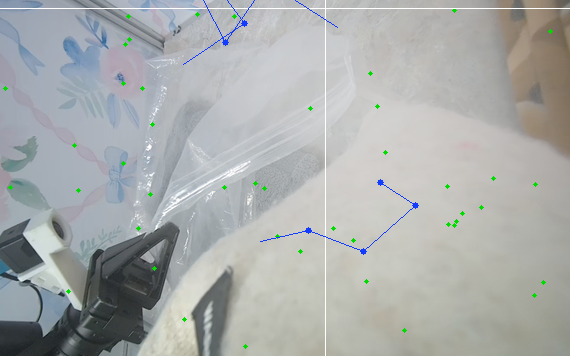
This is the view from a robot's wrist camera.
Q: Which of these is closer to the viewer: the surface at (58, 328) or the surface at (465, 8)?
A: surface at (58, 328)
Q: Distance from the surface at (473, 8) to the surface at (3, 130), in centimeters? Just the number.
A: 81.7
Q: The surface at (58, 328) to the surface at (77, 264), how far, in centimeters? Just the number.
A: 7.3
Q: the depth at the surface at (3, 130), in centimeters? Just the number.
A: 50.4
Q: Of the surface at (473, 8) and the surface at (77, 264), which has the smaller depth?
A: surface at (77, 264)
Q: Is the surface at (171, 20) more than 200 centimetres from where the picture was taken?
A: No
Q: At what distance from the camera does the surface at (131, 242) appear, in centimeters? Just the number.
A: 27.0
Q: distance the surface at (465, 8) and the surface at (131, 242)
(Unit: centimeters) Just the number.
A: 45.5
